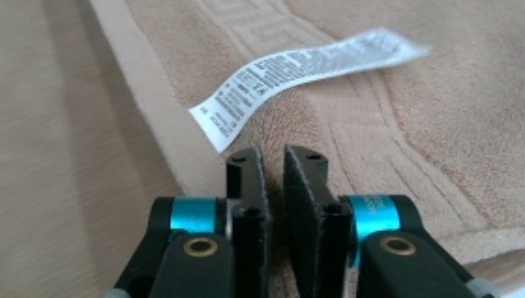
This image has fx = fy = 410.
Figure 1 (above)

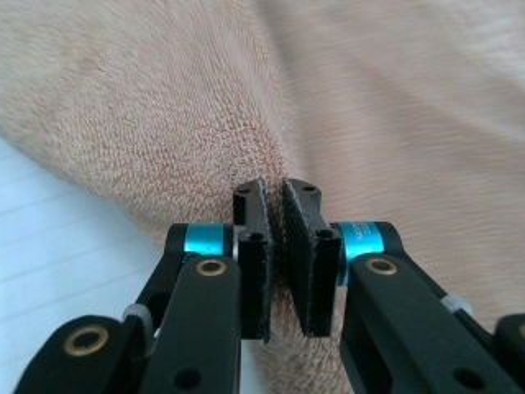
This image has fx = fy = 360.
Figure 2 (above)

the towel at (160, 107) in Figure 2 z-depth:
6.2 inches
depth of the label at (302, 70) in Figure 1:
7.5 inches
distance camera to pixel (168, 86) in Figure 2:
6.3 inches
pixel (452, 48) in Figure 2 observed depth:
10.5 inches
